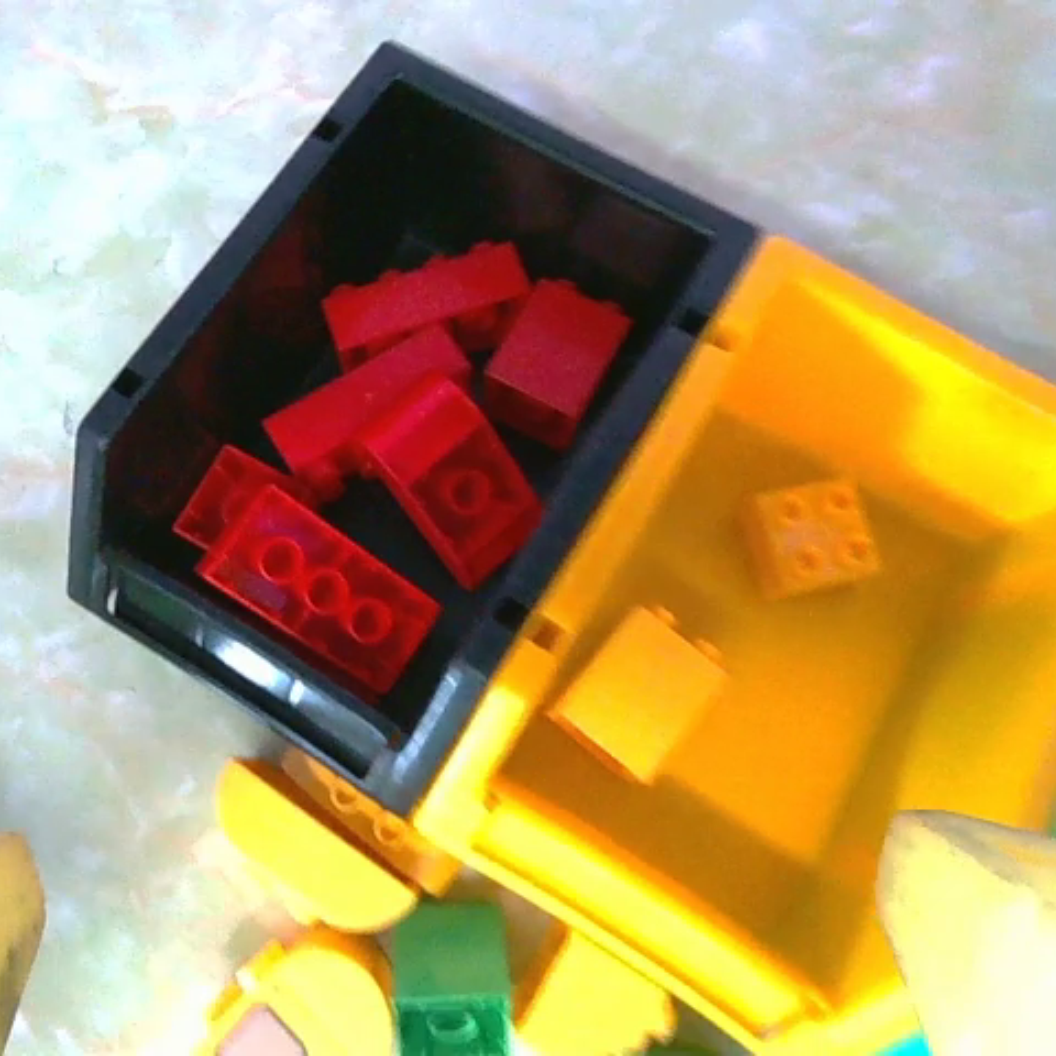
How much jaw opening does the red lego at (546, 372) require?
roughly 3.2 cm

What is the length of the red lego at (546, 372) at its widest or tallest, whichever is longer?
I'd guess 4.6 cm.

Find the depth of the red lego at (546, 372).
Looks like 26.4 cm.

